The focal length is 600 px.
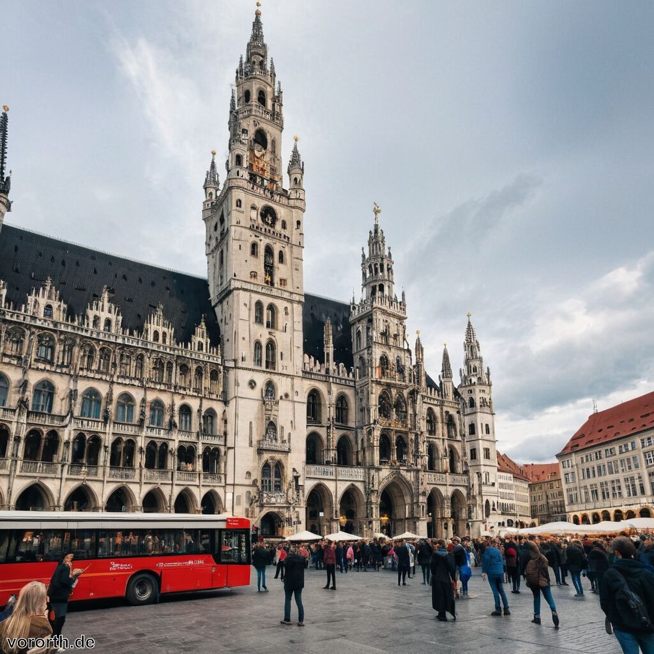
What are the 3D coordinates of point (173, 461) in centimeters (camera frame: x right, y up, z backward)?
(-1139, -997, -4416)

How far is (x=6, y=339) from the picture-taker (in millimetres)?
39781

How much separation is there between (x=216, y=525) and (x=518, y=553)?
11092 mm

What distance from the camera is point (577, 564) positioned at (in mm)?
20359

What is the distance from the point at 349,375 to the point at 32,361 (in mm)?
29317

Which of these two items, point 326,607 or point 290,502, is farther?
point 290,502

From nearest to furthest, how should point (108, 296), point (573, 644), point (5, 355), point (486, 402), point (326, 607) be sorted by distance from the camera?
point (573, 644) < point (326, 607) < point (5, 355) < point (108, 296) < point (486, 402)

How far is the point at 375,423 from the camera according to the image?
56156mm

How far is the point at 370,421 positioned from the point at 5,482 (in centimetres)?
3101

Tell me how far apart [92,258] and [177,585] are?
3729 centimetres

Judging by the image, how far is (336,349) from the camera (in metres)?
63.0

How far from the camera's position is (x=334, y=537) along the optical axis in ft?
128

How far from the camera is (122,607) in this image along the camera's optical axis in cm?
1889

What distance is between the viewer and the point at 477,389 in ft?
250

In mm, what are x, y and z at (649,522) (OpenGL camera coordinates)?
(19244, -11692, -35562)

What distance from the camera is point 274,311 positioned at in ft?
181

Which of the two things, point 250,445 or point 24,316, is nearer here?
point 24,316

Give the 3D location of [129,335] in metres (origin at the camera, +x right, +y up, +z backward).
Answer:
(-15.44, -0.68, -46.66)

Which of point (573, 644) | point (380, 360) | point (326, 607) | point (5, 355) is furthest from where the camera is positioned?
point (380, 360)

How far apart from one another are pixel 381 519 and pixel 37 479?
31.6m

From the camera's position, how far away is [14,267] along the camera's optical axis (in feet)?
146

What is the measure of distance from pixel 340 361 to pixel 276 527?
19.3 metres

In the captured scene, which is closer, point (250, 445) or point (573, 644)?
point (573, 644)
